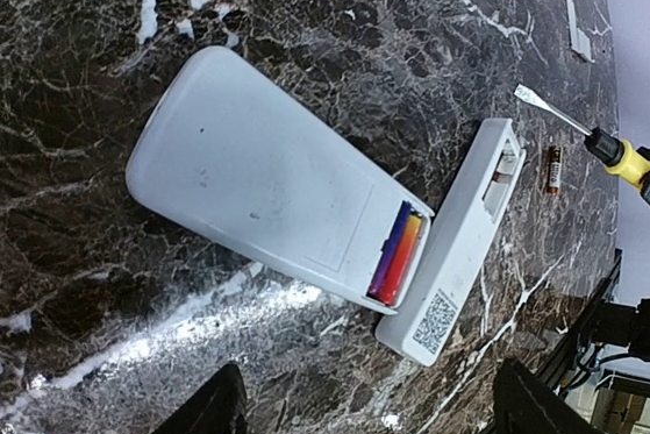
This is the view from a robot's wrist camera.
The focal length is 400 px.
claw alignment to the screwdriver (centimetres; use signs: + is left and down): [-12.8, -2.2]
